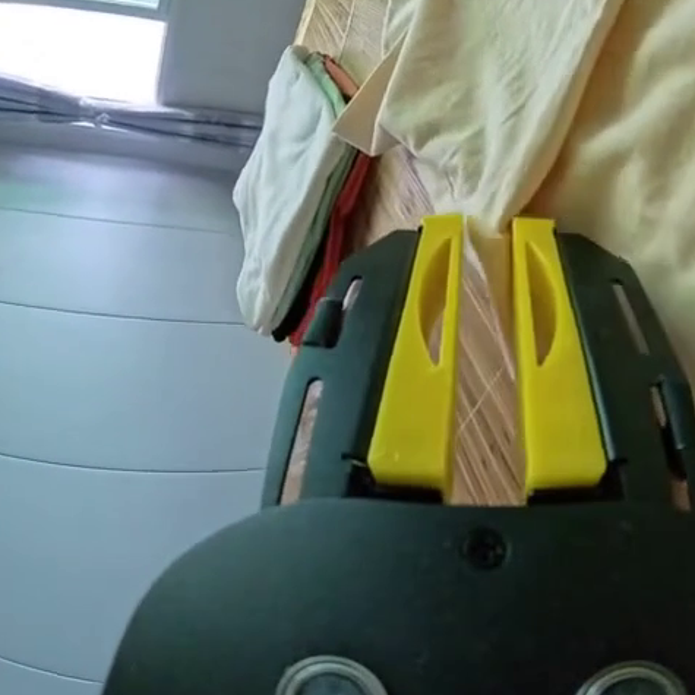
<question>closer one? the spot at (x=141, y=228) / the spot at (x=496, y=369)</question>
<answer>The spot at (x=496, y=369).</answer>
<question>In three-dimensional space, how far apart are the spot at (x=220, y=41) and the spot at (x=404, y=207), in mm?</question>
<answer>Approximately 2163 mm.</answer>
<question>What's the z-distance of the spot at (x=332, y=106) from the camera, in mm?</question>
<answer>Approximately 483 mm.</answer>
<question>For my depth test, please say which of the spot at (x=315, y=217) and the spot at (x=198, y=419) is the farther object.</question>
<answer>The spot at (x=198, y=419).</answer>
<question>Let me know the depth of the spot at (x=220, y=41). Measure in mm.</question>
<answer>Approximately 1793 mm.</answer>
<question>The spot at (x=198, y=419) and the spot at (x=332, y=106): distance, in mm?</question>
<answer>Approximately 1152 mm.</answer>
